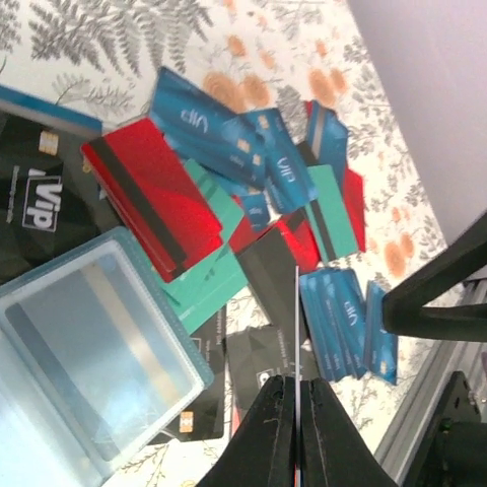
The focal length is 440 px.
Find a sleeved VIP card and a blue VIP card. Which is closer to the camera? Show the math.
Sleeved VIP card: at (45, 208), depth ≈ 21.8 cm
Blue VIP card: at (211, 136), depth ≈ 31.2 cm
Compare the depths: 21.8 < 31.2
Answer: sleeved VIP card
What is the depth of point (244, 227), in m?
0.315
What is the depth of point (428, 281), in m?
0.154
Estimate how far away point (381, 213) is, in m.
0.481
